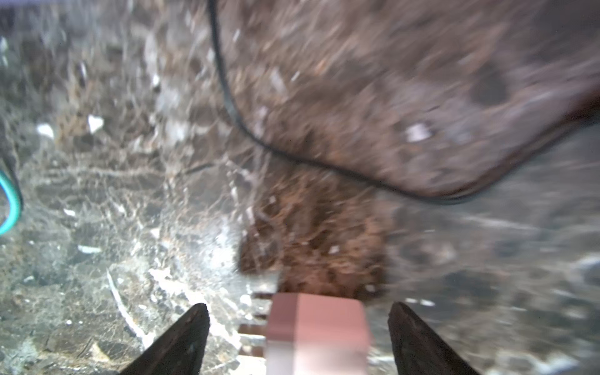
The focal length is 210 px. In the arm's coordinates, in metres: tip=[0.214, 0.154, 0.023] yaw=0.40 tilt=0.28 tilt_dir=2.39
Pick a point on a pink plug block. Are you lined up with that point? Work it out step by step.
Pink plug block: at (318, 331)
Going straight down, the gripper lands at: (298, 312)
Gap right in the image ≈ 0.009 m
Gap up in the image ≈ -0.004 m
Image right, in the arm's axes = (cos(yaw), sin(yaw)) = (cos(0.40), sin(0.40)) = (0.921, 0.389)
Image up, in the arm's axes = (-sin(yaw), cos(yaw)) = (-0.389, 0.921)
Move = gap right * image right + gap up * image up = 0.009 * (0.921, 0.389) + (-0.004) * (-0.389, 0.921) = (0.010, 0.000) m
Target = tip + move = (0.214, 0.154) + (0.010, 0.000) = (0.224, 0.154) m
Distance to move = sqrt(0.010^2 + 0.000^2) = 0.010 m
Lined up (within 0.02 m)? 0.010 < 0.02, so yes
